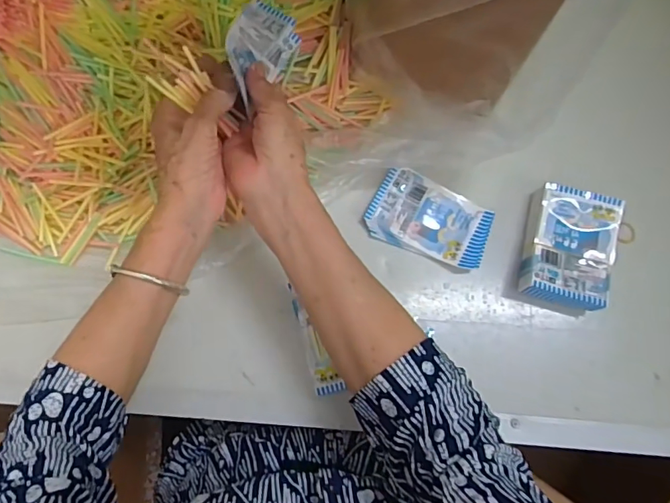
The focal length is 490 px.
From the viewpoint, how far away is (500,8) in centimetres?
37.5

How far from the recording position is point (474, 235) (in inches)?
19.14

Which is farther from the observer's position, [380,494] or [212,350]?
[212,350]

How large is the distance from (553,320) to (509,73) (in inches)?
8.90

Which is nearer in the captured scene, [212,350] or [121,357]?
[121,357]

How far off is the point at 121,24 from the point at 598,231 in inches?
19.12

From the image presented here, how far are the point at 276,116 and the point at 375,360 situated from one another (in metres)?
0.196

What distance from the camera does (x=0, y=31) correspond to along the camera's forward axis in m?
0.439

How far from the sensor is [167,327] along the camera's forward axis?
0.445 m

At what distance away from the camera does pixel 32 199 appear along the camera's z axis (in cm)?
44.6

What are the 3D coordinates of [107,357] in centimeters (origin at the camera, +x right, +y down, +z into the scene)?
(-16.4, 7.7, 33.3)

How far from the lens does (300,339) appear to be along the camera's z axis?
44.4cm

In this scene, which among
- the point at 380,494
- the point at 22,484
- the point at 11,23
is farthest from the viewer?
the point at 11,23

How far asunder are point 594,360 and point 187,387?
0.380 m

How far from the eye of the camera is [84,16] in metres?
0.456

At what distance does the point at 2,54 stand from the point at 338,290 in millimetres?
393

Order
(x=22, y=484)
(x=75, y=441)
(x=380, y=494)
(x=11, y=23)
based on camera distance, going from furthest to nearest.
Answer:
(x=11, y=23), (x=380, y=494), (x=75, y=441), (x=22, y=484)

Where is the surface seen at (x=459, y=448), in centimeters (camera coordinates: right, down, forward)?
(7.8, 12.5, 31.6)

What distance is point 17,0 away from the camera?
1.442ft

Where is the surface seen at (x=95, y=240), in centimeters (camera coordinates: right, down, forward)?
(-23.5, -1.1, 45.7)

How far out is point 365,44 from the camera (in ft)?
1.516

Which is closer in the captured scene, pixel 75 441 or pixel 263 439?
pixel 75 441

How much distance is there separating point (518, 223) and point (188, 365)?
34.8 cm
